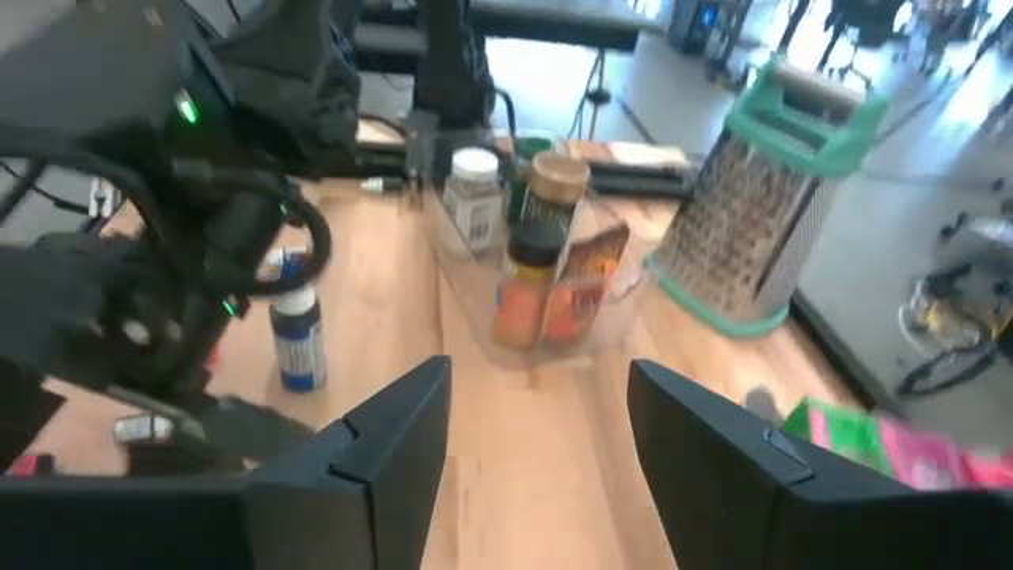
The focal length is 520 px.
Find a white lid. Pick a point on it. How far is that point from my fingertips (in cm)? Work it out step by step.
Where the fingertips would meet: at (552, 375), depth: about 10.9 cm
White lid: at (477, 163), depth: about 50.5 cm
Forward = object depth - fingertip depth = 50.5 - 10.9 = 39.6 cm
Right of the fingertips: about -3.6 cm
Down from the fingertips: about -14.0 cm
Straight-line distance = sqrt(forward^2 + right^2 + down^2) = sqrt(39.6^2 + (-3.6)^2 + (-14.0)^2) = 42.2 cm
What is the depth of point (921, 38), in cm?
440.4
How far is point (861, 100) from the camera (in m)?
0.41
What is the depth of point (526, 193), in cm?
52.2
